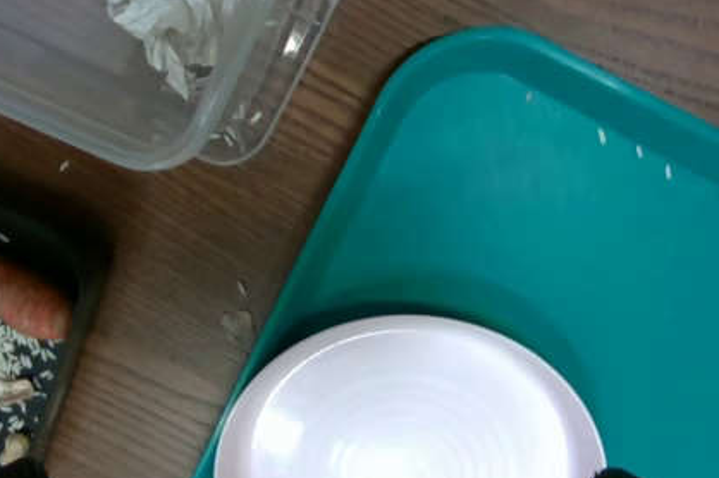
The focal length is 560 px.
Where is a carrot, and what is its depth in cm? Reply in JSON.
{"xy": [7, 289], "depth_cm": 25.1}
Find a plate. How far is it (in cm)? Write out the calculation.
Location: (410, 454)
Opposite edges: (217, 458), (604, 458)
Size in pixels = 604 - 217 = 387 px
Real size: about 19.0 cm
Distance from the camera = focal length * real size / size in pixels = 560 * 19.0 / 387 = 27.5 cm
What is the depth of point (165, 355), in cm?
28.6
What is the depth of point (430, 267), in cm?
26.0
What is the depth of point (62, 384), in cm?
28.8
